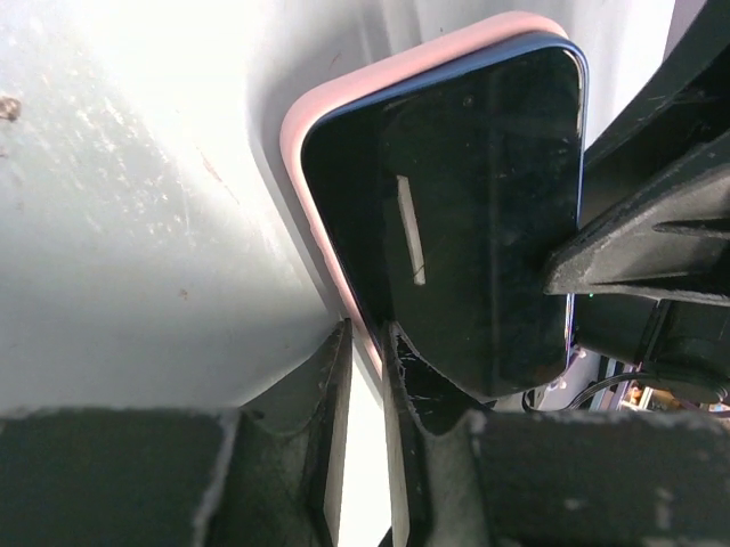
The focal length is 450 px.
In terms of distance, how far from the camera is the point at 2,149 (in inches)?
2.72

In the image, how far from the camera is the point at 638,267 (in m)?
0.146

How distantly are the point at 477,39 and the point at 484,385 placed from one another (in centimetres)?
11.9

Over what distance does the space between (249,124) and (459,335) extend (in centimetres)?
9.3

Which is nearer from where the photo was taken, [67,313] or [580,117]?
[67,313]

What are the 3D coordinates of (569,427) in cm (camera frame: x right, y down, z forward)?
(1.5, 1.1, 3.4)

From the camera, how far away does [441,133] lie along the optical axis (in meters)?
0.108

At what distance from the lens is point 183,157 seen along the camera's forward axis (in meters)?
0.092

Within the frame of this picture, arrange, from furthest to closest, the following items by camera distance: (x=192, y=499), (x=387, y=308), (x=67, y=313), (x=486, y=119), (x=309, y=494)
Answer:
(x=387, y=308), (x=486, y=119), (x=67, y=313), (x=309, y=494), (x=192, y=499)

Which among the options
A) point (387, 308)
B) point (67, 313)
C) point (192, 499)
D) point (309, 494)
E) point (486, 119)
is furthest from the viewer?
point (387, 308)

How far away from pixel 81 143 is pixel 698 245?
17.4 cm

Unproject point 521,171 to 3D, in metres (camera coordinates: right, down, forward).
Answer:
(0.042, -0.029, 0.121)

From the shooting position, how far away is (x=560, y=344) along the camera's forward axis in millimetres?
171

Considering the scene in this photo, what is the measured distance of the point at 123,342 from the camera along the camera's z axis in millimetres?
94

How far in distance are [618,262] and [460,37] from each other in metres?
0.088

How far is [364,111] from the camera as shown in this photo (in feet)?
0.331

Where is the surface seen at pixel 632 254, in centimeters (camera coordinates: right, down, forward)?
(8.4, -0.7, 14.2)

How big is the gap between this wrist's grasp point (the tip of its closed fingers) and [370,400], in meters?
0.048

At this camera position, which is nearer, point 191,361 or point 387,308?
point 191,361

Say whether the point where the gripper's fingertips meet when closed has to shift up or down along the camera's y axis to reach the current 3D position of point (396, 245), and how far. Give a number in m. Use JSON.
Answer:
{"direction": "up", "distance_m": 0.026}

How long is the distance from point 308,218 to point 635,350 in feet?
1.180

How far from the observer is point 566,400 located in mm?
586

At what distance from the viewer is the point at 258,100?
0.102 m

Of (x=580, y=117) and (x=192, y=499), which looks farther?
(x=580, y=117)

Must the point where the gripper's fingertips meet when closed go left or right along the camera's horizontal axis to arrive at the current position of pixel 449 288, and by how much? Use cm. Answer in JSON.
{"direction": "right", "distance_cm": 2.7}

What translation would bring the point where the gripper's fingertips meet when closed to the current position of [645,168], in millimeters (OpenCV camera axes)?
(96, -55, 1)

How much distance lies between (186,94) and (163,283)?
0.040 m
